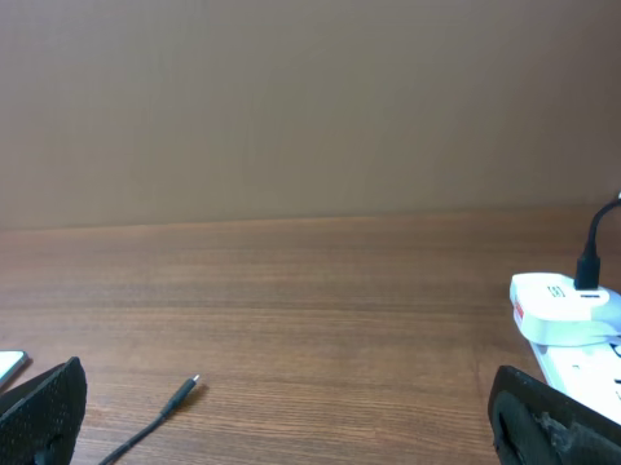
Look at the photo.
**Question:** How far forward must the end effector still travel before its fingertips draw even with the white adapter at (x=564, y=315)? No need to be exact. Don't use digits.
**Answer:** one hundred seventy-three millimetres

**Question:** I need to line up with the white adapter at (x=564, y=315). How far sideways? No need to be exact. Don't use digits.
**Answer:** right: one hundred ninety-five millimetres

